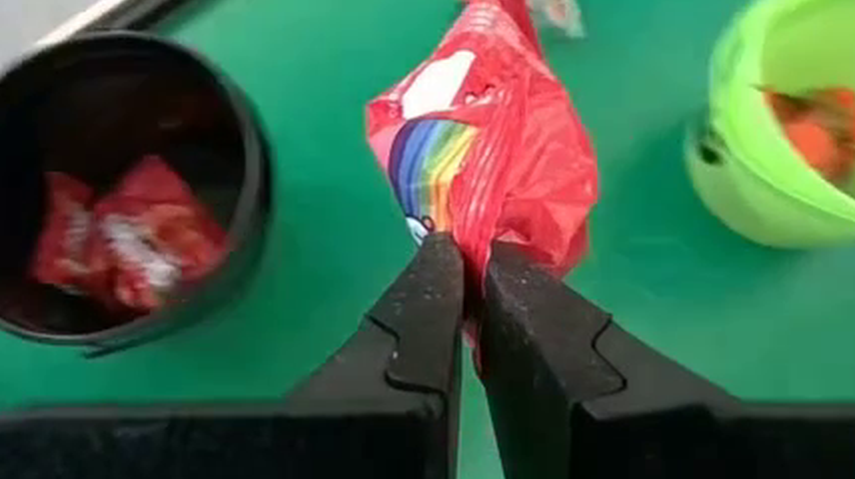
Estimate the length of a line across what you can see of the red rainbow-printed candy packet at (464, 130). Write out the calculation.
Actual size ≈ 4.3 cm
Endpoints: (369, 141), (577, 118)
Apparent size = √((577 - 369)² + (141 - 118)²) = 209 px
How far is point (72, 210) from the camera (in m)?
0.338
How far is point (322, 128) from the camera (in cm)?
42.2
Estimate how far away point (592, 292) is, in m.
0.387
